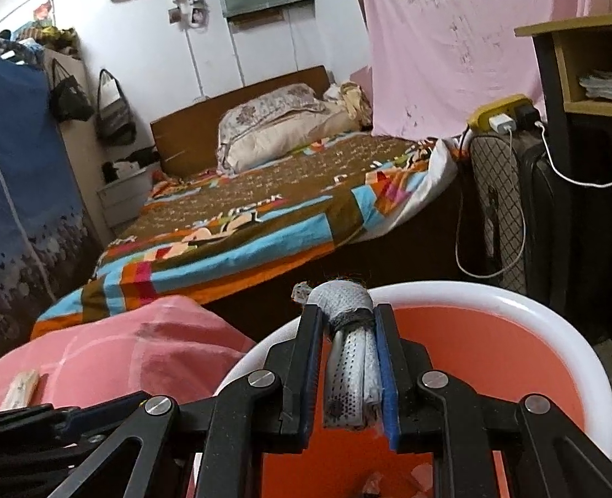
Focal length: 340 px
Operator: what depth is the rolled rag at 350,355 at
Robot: approx. 0.3 feet
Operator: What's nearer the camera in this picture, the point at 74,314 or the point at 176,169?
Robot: the point at 74,314
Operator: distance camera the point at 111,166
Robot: approx. 7.1 feet
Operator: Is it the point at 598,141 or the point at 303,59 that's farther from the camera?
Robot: the point at 303,59
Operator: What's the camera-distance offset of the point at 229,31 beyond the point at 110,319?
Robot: approx. 6.2 feet
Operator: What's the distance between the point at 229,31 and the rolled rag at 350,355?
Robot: approx. 9.2 feet
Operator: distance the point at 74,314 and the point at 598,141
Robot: approx. 3.7 feet
